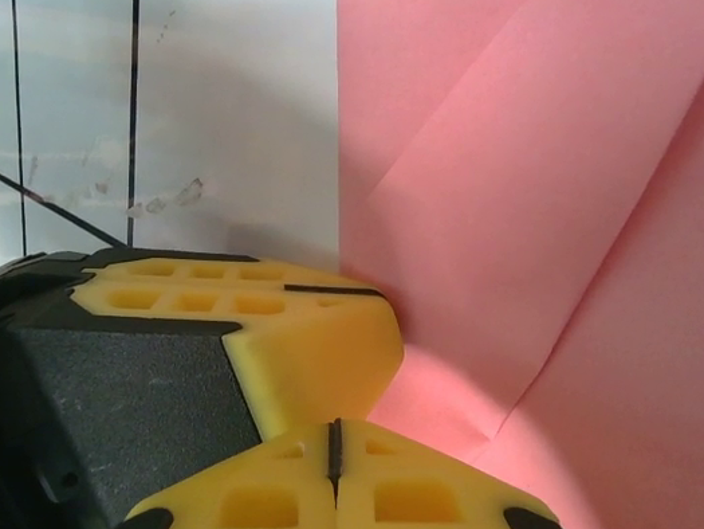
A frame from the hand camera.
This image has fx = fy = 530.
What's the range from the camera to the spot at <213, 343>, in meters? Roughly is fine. 0.08 m, roughly.
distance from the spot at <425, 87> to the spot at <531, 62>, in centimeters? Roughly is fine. approx 2 cm
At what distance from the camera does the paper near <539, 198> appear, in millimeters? The depth is 97 mm.
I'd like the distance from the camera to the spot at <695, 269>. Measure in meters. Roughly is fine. The camera is 0.08 m from the spot at <695, 269>.
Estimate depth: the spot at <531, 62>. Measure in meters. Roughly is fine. Close to 0.09 m.
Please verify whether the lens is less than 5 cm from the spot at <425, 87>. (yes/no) No.
